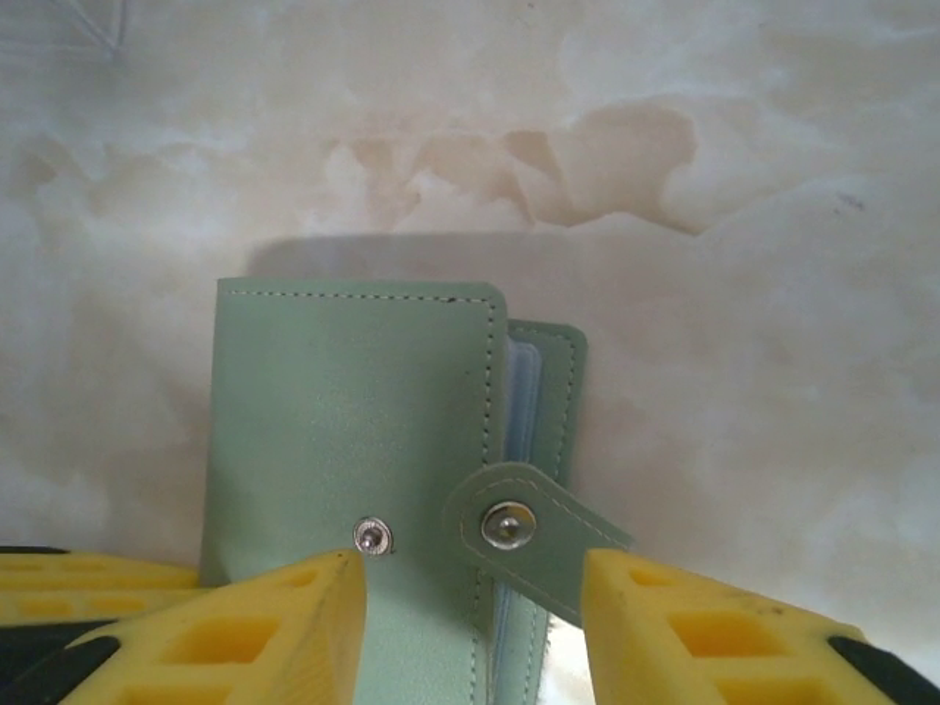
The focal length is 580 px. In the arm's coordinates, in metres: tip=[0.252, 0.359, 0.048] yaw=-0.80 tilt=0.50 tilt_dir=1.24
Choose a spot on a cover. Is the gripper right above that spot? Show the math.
Cover: pixel (345, 411)
Going straight down, the gripper lands at: (488, 552)
Gap right in the picture: about -0.029 m
Gap up in the picture: about 0.024 m
Picture right, in the arm's axes = (cos(yaw), sin(yaw)) = (cos(-0.80), sin(-0.80)) = (0.697, -0.717)
Picture up, in the arm's axes = (-sin(yaw), cos(yaw)) = (0.717, 0.697)
Move = gap right * picture right + gap up * picture up = -0.029 * (0.697, -0.717) + 0.024 * (0.717, 0.697) = (-0.003, 0.038) m
Target = tip + move = (0.252, 0.359) + (-0.003, 0.038) = (0.249, 0.397) m
Distance to move = sqrt((-0.003)^2 + 0.038^2) = 0.038 m
Lined up (within 0.02 m)? 0.038 >= 0.02, so no
